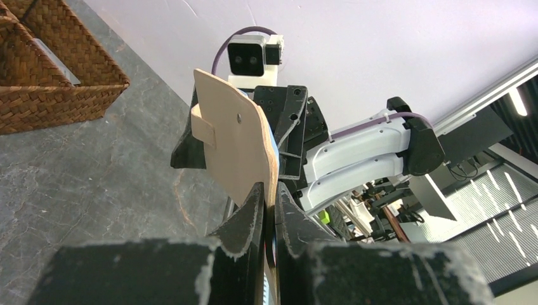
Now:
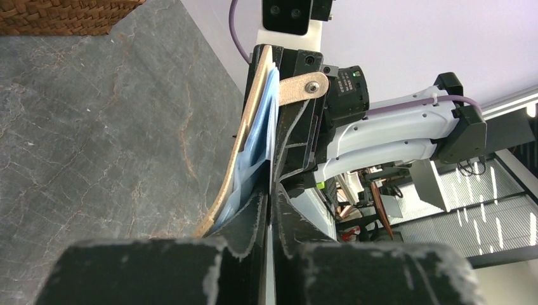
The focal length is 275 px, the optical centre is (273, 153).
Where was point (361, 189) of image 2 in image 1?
[372, 217]
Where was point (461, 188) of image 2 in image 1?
[483, 199]
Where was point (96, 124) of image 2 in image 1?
[98, 189]
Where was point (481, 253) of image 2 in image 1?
[529, 265]
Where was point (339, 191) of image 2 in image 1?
[352, 226]
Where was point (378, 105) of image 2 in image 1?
[341, 129]
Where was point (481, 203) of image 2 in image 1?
[508, 210]
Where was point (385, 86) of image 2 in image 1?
[356, 113]
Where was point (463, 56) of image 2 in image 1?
[416, 74]
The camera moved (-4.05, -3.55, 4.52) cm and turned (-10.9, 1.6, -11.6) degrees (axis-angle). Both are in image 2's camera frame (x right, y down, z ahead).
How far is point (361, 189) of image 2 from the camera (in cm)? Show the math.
In image 1: (372, 217)
Lens distortion: small
Corrected for the turn = (372, 217) rotated by (10.9, -1.6, 11.6) degrees = (351, 181)
Parallax in x = 351 - 361 = -10 px
Pixels from centre = 351 - 273 = 78 px
Depth = (focal length * move right - pixels from centre * move ahead) / parallax = (275 * (-4.05) - 78 * 4.52) / (-10) = (-1113.75 - 352.56) / (-10) = -1466.31 / (-10) = 146.6 cm
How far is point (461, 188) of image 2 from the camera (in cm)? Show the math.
In image 1: (483, 199)
Lens distortion: small
Corrected for the turn = (483, 199) rotated by (10.9, -1.6, 11.6) degrees = (458, 185)
Parallax in x = 458 - 461 = -3 px, too small to triangulate
Estimated depth ~ 415.2 cm
